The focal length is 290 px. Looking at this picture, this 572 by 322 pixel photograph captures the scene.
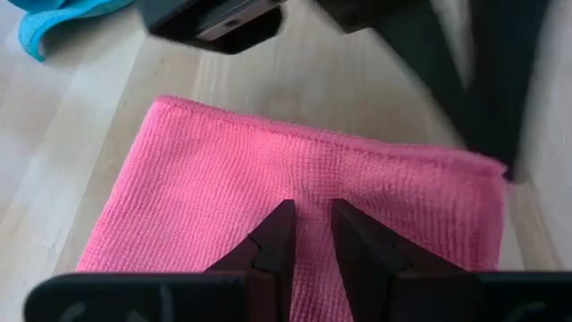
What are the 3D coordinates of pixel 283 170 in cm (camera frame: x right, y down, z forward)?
(-0.2, 0.3, 11.9)

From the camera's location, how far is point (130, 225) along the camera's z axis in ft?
0.403

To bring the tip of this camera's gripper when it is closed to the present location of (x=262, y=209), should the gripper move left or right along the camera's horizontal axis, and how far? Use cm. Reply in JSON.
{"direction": "left", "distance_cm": 2.1}

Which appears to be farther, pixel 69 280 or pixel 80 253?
pixel 80 253

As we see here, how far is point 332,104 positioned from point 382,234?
0.245ft

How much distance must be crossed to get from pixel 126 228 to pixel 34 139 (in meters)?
0.106

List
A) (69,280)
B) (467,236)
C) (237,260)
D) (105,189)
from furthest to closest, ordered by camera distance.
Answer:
(105,189), (467,236), (237,260), (69,280)

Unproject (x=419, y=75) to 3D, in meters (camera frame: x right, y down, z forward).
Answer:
(0.037, -0.025, 0.081)

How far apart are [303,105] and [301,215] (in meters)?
0.054

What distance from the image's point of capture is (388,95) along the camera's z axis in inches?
5.09

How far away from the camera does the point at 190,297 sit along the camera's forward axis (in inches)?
1.39

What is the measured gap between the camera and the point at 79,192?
0.146 meters

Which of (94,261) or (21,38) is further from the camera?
(21,38)

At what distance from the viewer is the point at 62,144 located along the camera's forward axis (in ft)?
0.539

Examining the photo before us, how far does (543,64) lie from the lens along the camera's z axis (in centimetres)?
11.8

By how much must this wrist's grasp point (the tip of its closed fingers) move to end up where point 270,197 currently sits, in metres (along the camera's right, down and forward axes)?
(-0.017, -0.005, 0.009)

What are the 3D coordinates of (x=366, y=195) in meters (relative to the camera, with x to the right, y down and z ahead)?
(0.029, 0.012, 0.108)

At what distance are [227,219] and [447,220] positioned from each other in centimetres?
8.1

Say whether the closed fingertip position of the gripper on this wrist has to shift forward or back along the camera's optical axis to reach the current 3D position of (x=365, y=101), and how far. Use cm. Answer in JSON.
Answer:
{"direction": "forward", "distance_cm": 2.1}

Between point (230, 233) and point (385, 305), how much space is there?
7.0 centimetres

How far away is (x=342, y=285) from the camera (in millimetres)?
100

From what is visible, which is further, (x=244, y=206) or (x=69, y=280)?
(x=244, y=206)

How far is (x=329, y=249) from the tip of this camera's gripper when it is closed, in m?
0.014

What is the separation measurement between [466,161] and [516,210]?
0.025 m

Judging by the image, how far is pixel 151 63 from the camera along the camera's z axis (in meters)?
0.177

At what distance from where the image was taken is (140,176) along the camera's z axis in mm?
129

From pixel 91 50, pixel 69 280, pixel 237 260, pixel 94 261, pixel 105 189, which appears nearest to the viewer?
pixel 69 280
